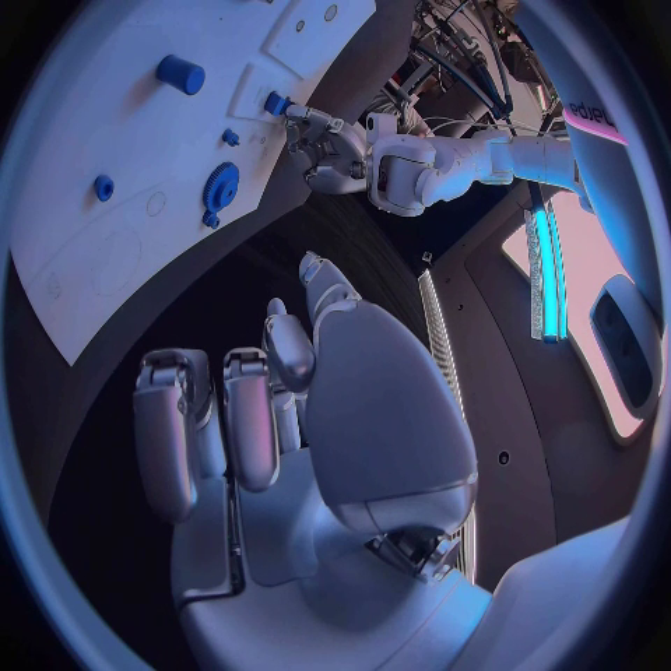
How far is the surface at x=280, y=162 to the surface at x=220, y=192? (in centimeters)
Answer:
19.4 centimeters
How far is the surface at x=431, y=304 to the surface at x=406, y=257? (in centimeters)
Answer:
80.1 centimeters
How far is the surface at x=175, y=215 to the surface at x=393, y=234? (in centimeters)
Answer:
302.0 centimeters
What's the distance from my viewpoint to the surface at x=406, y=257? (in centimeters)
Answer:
292.2 centimeters
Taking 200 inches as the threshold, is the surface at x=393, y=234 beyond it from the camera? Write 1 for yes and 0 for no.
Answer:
0
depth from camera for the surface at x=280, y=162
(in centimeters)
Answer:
32.6 centimeters
